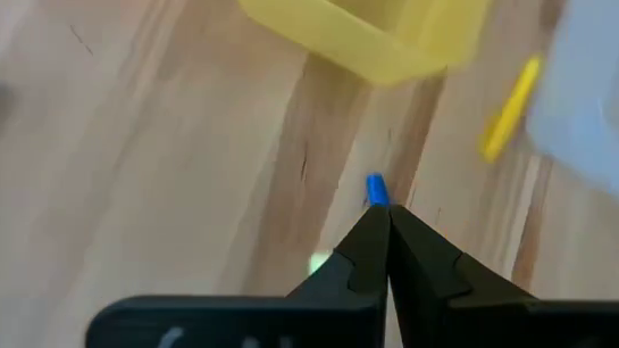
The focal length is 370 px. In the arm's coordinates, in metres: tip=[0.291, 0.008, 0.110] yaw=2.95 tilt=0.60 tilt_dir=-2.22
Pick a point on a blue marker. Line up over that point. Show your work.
Blue marker: pixel (377, 195)
Spot straight below the gripper: (323, 227)
Offset right in the picture ≈ 0.031 m
Offset up in the picture ≈ 0.019 m
Picture right, in the arm's axes = (cos(yaw), sin(yaw)) = (cos(2.95), sin(2.95)) = (-0.982, 0.190)
Picture up, in the arm's axes = (-sin(yaw), cos(yaw)) = (-0.190, -0.982)
Move = offset right · picture right + offset up · picture up = 0.031 · (-0.982, 0.190) + 0.019 · (-0.190, -0.982) = (-0.034, -0.013) m
Goal = tip + move = (0.291, 0.008) + (-0.034, -0.013) = (0.257, -0.005) m
Distance to move = √((-0.034)² + (-0.013)²) = 0.036 m
Lined up already (within 0.02 m)? 0.036 ≥ 0.02, so no
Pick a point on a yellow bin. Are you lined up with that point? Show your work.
Yellow bin: pixel (383, 9)
Spot straight below the gripper: (323, 227)
Offset right in the picture ≈ 0.034 m
Offset up in the picture ≈ 0.136 m
Picture right, in the arm's axes = (cos(yaw), sin(yaw)) = (cos(2.95), sin(2.95)) = (-0.982, 0.190)
Picture up, in the arm's axes = (-sin(yaw), cos(yaw)) = (-0.190, -0.982)
Move = offset right · picture right + offset up · picture up = 0.034 · (-0.982, 0.190) + 0.136 · (-0.190, -0.982) = (-0.059, -0.127) m
Goal = tip + move = (0.291, 0.008) + (-0.059, -0.127) = (0.232, -0.119) m
Distance to move = √((-0.059)² + (-0.127)²) = 0.140 m
Lined up (within 0.02 m)? 0.140 ≥ 0.02, so no
